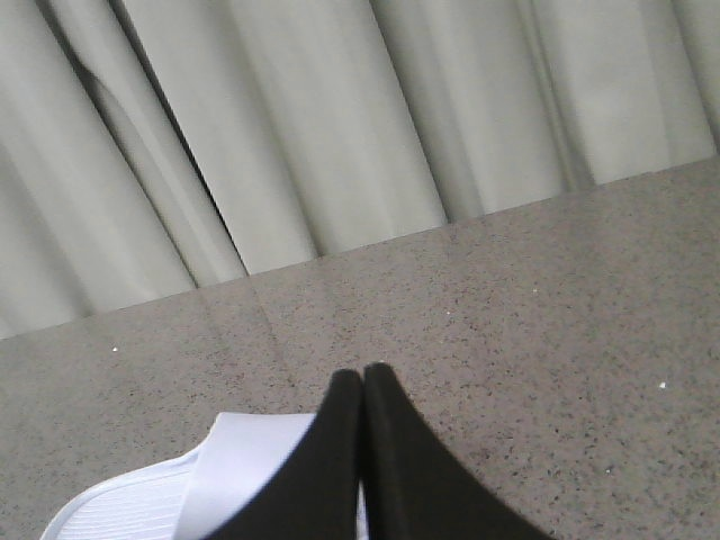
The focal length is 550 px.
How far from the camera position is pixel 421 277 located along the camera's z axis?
1.791ft

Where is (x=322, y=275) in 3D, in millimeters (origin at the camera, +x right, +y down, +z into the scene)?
(-48, 19, 630)

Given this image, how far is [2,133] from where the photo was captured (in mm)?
701

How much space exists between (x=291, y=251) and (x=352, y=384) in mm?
591

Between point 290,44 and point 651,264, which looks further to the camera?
point 290,44

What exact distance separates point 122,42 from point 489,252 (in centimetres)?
45.8

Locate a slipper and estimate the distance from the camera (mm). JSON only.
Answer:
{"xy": [215, 478], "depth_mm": 281}

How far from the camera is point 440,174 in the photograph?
25.45 inches

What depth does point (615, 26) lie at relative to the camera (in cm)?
55.5

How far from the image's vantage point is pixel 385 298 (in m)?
0.528

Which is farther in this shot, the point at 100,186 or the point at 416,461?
the point at 100,186

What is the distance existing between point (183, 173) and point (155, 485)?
1.323ft

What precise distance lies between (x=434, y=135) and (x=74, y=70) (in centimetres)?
43.3

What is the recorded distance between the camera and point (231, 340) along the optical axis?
0.554 m

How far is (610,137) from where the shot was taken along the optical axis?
59.8cm

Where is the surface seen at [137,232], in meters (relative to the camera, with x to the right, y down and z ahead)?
(-0.288, -0.033, 0.703)

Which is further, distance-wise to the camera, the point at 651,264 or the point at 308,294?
the point at 308,294

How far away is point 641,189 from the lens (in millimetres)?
566
